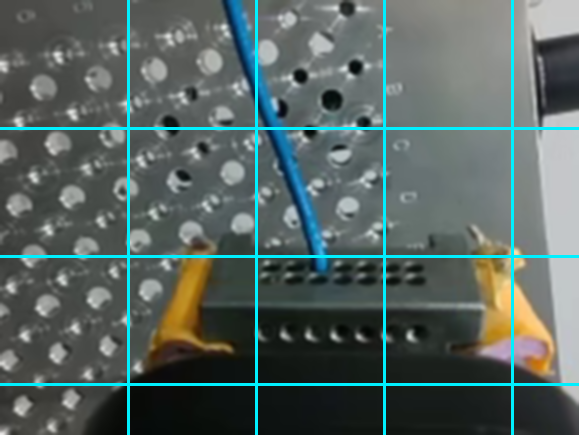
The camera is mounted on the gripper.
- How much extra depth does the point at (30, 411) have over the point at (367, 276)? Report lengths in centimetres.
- 18.5cm
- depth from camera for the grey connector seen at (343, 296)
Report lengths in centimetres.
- 12.1cm
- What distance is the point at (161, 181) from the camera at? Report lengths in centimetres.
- 28.1cm
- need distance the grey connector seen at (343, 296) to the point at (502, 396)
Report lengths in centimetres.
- 4.2cm
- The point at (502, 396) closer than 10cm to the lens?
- yes
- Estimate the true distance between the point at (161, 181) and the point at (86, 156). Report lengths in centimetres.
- 2.8cm
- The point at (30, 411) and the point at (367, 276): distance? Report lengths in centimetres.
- 22.9cm
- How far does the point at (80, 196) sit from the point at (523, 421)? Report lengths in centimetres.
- 23.2cm
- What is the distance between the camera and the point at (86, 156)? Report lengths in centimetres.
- 28.0cm
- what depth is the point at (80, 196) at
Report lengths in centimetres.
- 28.5cm
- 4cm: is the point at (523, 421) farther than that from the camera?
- yes
